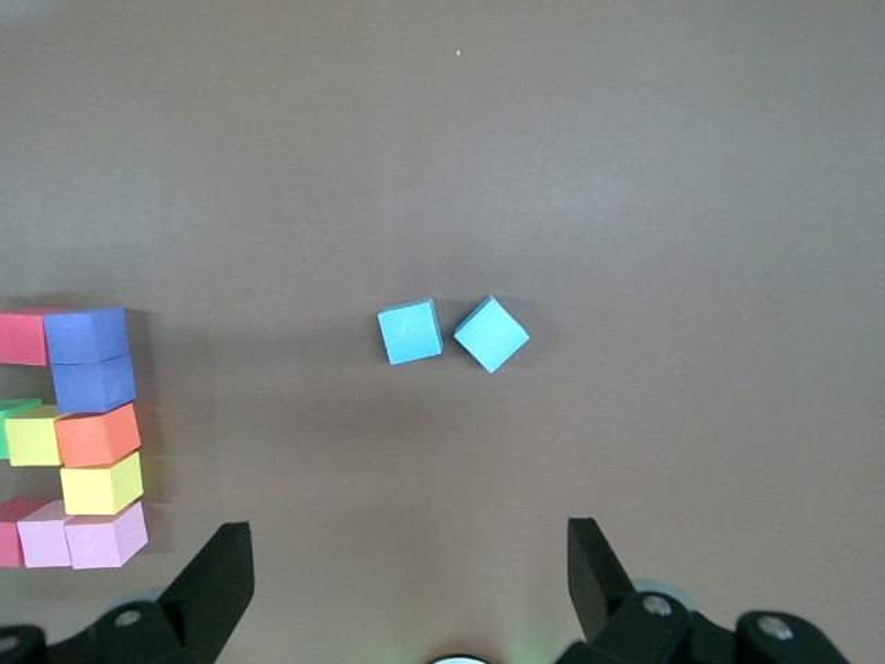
How big is the sideways gap from the hand to the light blue block seen at (490, 332), and which way?
Right: 6.4 centimetres.
How much up-down offset separates the light blue block seen at (490, 332) from the TCP's approach line in the tool frame?
Up: 1.0 centimetres.
Determine the axial distance between the fingertips and the light blue block seen at (490, 332).
Approximately 44.1 centimetres.
